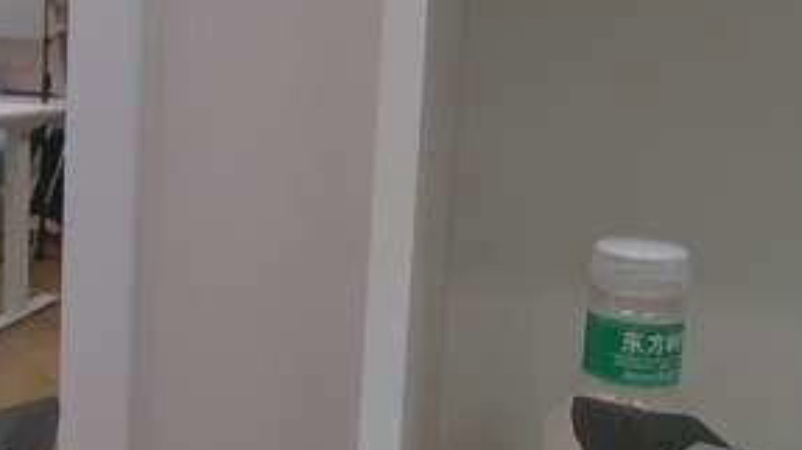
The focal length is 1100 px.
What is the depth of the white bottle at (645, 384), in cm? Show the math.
Physical size: about 4.3 cm
Edge pixels: (579, 366), (682, 394)
Apparent size = sqrt((682 - 579)^2 + (394 - 366)^2) = 107 px
Distance from the camera = focal length * physical size / apparent size = 1100 * 4.3 / 107 = 44.2 cm
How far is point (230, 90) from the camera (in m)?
0.734
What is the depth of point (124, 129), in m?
0.741
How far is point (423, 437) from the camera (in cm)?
63.8
